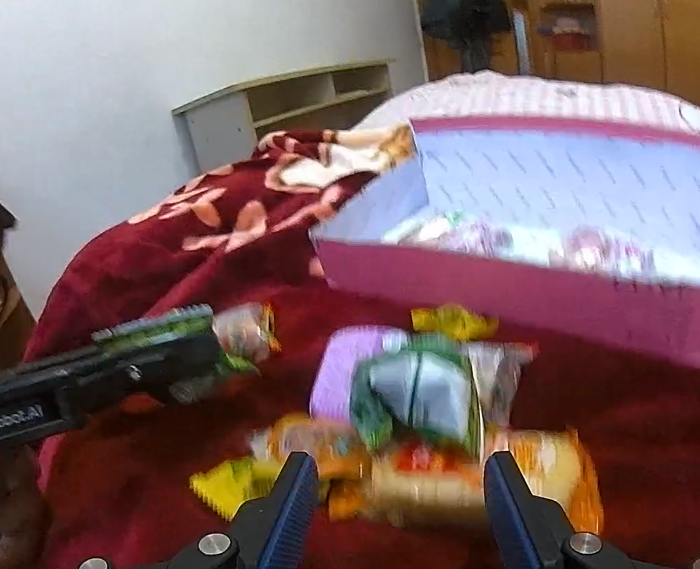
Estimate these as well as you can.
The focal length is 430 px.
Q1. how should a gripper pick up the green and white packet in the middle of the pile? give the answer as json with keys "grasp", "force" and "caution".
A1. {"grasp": "come from above and pinch it across its middle", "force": "gentle", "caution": "it rests on other items, so lift it straight up to avoid dragging them along"}

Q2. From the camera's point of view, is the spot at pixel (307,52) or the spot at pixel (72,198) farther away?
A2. the spot at pixel (307,52)

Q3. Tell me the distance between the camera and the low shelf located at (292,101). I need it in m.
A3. around 1.73 m

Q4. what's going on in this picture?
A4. a pile of packaged items sits on a dark red floral blanket in front of an open pink box, with black gripper fingers at the bottom and another black gripper on the left holding a packet.

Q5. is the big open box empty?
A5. no, there are some wrapped items inside it.

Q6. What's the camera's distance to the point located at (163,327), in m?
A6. around 0.18 m

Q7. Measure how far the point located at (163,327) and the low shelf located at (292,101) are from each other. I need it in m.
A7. around 1.76 m

